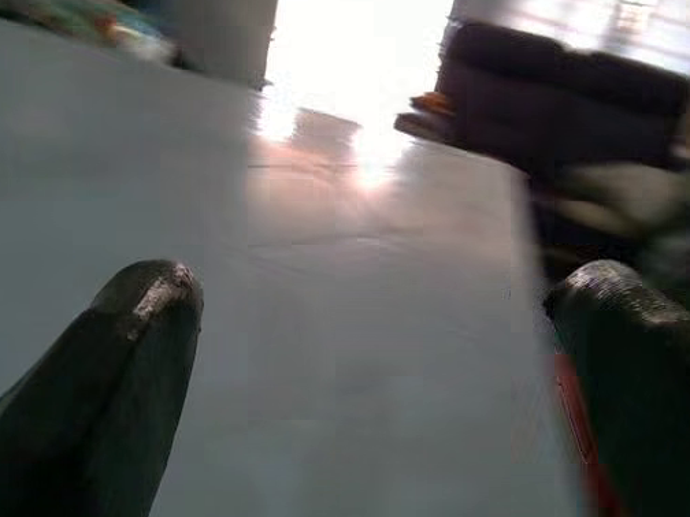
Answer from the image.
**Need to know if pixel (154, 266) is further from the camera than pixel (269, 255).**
no

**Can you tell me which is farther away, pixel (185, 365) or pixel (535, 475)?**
Farther: pixel (535, 475)

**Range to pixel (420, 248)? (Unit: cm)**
About 42.7 cm from the camera.

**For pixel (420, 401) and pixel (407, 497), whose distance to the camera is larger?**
It's pixel (420, 401).

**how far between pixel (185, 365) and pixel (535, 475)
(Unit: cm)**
About 18.8 cm, straight-line.

